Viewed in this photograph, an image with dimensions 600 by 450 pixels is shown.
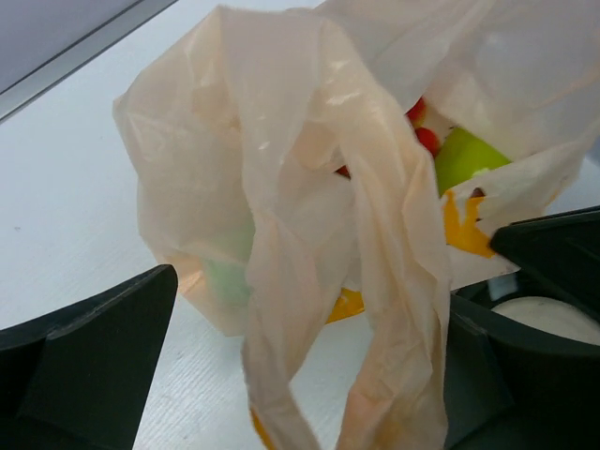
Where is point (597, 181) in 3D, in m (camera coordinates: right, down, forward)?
(0.304, -0.050, 0.364)

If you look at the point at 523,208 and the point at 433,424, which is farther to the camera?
the point at 523,208

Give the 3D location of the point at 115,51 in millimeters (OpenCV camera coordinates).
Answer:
(-181, -181, 364)

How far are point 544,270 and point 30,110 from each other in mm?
427

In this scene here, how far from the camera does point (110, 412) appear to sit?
10.1 centimetres

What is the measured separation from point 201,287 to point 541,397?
276 mm

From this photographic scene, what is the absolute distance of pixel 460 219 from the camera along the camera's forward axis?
0.198 meters

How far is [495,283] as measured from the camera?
1.008 feet

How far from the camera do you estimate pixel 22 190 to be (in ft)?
1.053

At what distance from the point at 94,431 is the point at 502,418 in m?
0.097

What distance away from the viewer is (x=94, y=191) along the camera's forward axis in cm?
32.6

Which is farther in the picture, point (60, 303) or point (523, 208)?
point (60, 303)

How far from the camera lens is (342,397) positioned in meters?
0.294

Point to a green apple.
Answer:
(464,155)

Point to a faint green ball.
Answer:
(225, 277)

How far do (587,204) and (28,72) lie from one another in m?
0.554

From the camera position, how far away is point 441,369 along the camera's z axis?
9.9 centimetres

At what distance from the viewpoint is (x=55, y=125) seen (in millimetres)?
339
